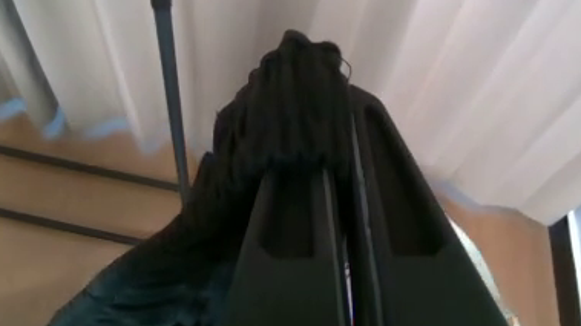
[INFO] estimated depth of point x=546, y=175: 1.23 m.
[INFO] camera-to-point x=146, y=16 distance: 1.01 m.
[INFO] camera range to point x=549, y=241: 1.40 m.
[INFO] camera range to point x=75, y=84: 1.20 m.
